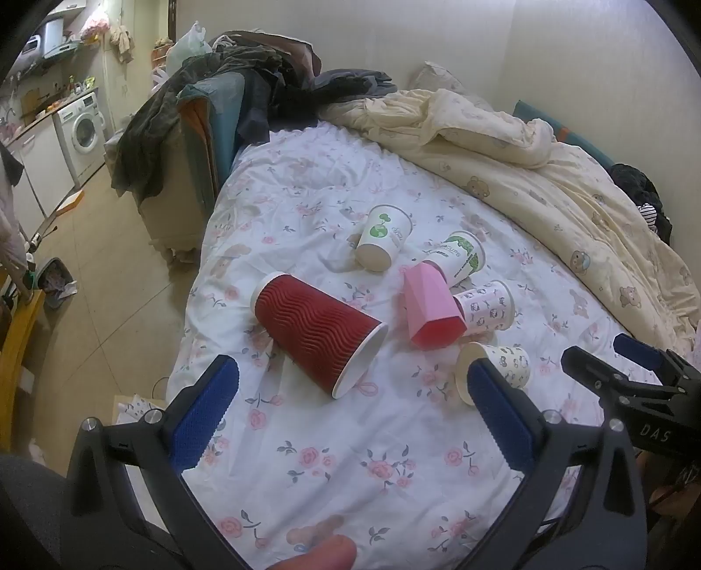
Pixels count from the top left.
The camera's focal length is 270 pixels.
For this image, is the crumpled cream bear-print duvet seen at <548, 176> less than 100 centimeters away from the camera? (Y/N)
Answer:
Y
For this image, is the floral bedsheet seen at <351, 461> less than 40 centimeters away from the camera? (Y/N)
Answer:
Y
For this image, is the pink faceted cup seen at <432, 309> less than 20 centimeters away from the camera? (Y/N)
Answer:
N
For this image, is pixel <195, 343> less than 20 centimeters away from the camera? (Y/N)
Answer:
N
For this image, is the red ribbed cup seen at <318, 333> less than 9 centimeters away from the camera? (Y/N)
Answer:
N
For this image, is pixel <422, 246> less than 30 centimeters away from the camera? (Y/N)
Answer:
N
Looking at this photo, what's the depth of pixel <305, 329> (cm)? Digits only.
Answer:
23.2
